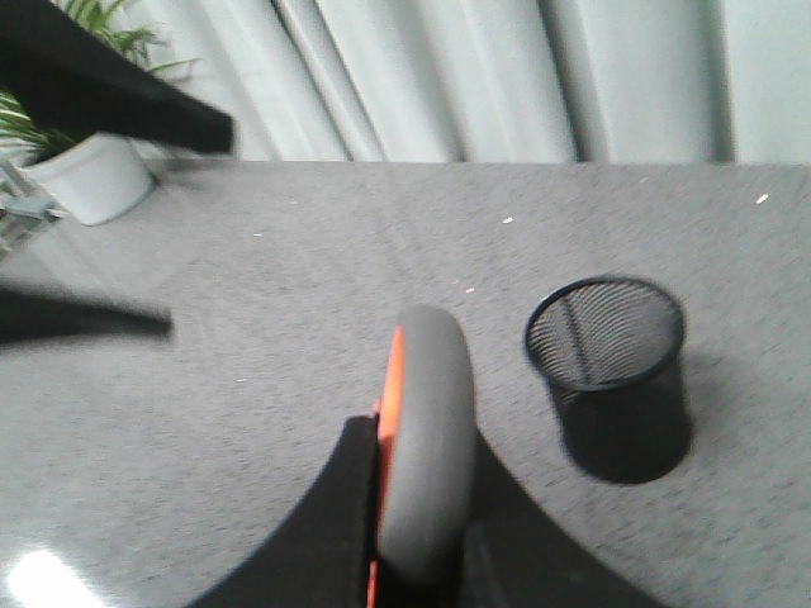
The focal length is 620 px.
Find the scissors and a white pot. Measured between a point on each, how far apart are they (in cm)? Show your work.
Scissors: pixel (425, 367), depth ~ 8.2 cm
White pot: pixel (89, 171), depth ~ 100.0 cm
Gap in the image plane ~ 55.2 cm
Depth gap = 100.0 - 8.2 = 91.8 cm
Distance = sqrt(gap in the image plane**2 + depth gap**2) = sqrt(55.2**2 + 91.8**2) = 107.1 cm
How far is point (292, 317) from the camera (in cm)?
64.7
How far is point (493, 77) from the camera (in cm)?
63.7
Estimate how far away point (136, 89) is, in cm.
17.7
